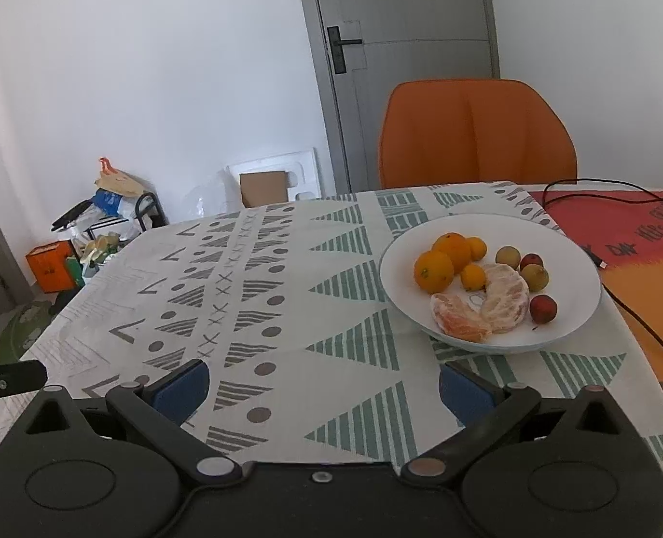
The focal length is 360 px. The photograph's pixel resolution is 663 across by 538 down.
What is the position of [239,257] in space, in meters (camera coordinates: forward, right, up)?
(0.450, -0.117, 0.015)

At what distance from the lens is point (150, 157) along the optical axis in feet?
5.693

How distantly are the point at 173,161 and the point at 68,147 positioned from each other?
30.13 inches

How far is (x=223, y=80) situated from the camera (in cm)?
152.7

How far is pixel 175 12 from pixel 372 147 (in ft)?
4.052

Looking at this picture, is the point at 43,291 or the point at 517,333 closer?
the point at 517,333

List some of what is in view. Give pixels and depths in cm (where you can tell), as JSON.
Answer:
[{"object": "red-orange mat", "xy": [640, 244]}, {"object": "black cable", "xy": [634, 314]}, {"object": "white plate", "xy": [568, 252], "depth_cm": 30.1}, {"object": "orange chair", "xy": [476, 134], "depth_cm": 75.5}]

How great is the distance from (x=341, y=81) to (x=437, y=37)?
51.5 centimetres

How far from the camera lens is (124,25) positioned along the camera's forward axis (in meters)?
1.328

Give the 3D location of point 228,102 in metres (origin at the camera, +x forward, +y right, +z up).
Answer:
(1.590, -0.499, 0.823)

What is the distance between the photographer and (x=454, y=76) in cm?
146.9

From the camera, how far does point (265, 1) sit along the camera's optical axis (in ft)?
4.310

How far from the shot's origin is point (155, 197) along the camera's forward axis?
1843mm

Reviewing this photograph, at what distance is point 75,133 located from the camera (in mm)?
1632

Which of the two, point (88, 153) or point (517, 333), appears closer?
point (517, 333)

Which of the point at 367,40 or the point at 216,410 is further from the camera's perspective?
the point at 367,40

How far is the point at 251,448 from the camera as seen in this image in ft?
0.737

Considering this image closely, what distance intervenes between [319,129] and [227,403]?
1598 mm
